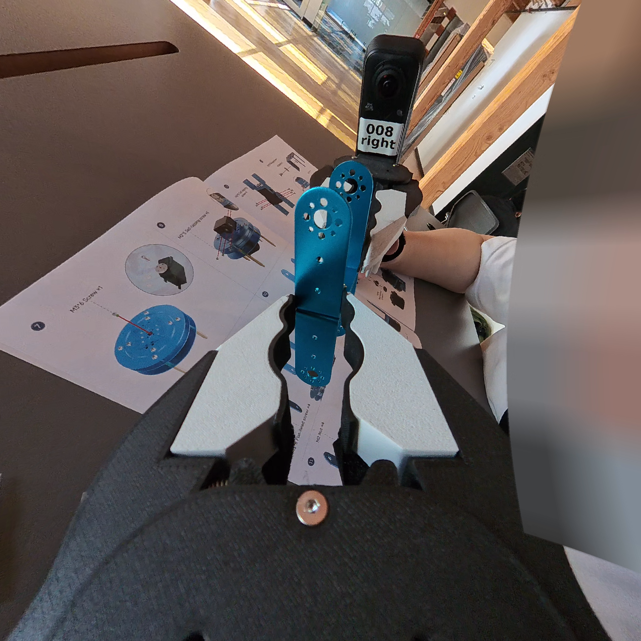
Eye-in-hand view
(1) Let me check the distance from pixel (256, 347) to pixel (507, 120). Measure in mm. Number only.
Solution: 2661
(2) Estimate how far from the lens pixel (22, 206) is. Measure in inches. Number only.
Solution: 6.5
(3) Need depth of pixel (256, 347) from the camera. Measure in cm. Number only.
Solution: 9.6
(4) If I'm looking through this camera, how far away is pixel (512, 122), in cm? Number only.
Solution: 190.2
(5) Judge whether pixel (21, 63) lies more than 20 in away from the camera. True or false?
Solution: False
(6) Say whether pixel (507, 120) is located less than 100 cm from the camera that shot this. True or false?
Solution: False
